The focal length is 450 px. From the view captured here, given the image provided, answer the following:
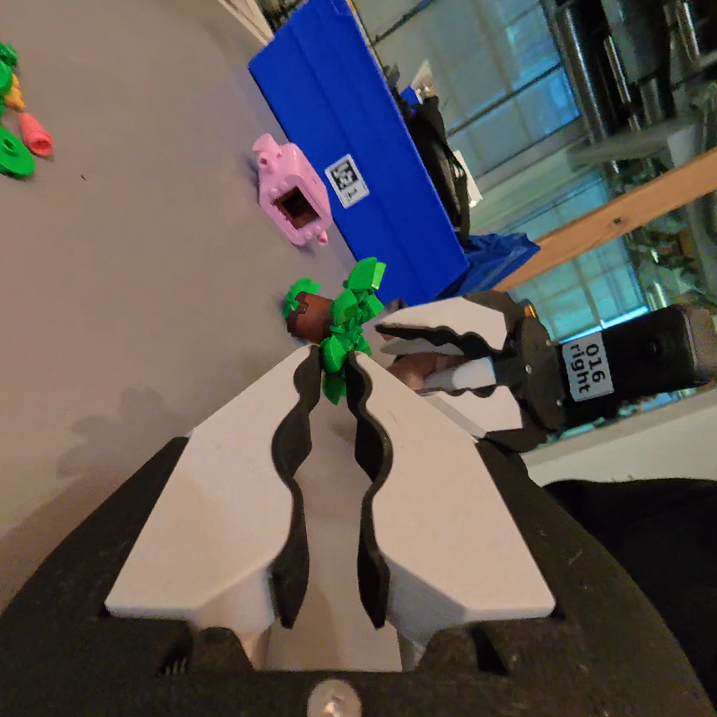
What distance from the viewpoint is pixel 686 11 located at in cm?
365.7

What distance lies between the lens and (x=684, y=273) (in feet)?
16.228

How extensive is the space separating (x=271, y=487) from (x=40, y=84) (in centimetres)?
18.0

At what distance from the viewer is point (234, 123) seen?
0.344 metres

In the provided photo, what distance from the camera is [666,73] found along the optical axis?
4.501 m

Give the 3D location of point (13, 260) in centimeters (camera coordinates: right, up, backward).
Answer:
(-9.5, 2.7, -12.4)

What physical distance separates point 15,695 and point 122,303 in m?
0.127

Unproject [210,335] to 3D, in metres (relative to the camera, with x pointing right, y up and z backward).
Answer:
(-0.064, 0.009, -0.194)

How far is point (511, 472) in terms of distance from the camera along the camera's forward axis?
0.087 metres

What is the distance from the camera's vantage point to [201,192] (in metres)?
0.246

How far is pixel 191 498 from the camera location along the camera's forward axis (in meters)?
0.078

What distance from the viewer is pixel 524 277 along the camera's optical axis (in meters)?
2.888

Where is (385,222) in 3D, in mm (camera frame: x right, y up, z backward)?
(26, 138, -484)

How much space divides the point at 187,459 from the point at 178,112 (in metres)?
0.247

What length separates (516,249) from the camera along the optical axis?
2.128 meters
